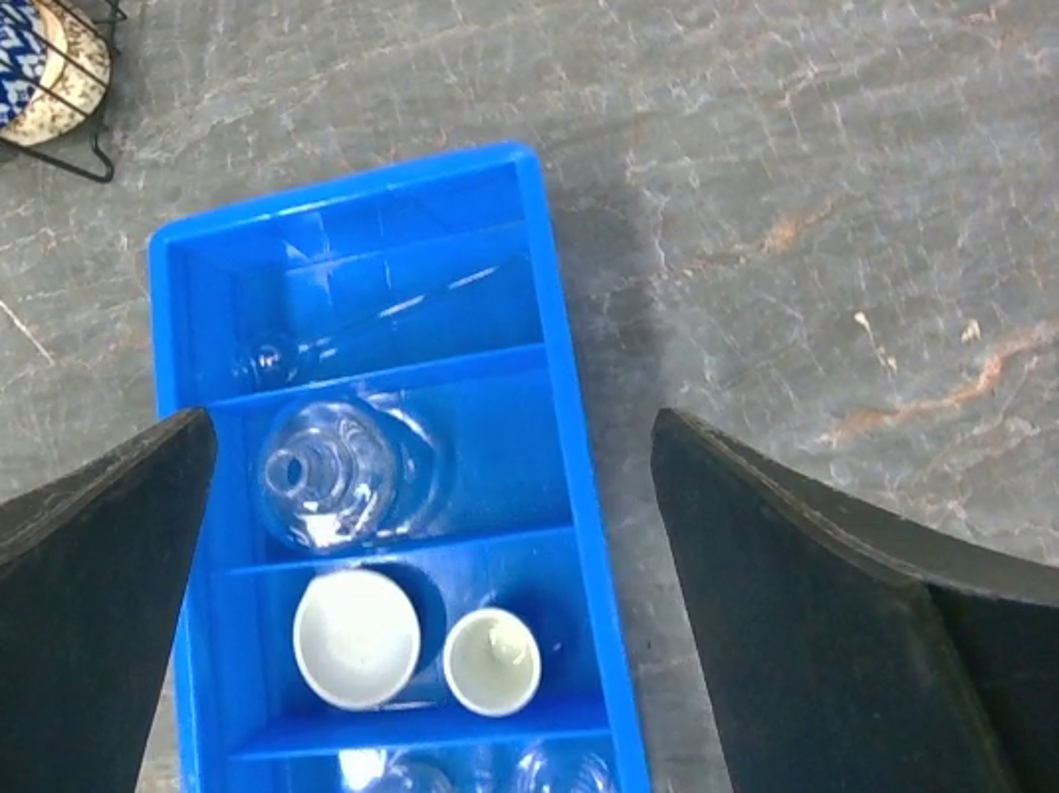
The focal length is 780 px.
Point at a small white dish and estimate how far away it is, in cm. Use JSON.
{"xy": [357, 635], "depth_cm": 38.5}
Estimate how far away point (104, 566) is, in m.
0.101
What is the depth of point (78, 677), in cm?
9.4
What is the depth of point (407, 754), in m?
0.389
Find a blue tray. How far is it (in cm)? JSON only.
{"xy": [447, 236], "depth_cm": 43.0}
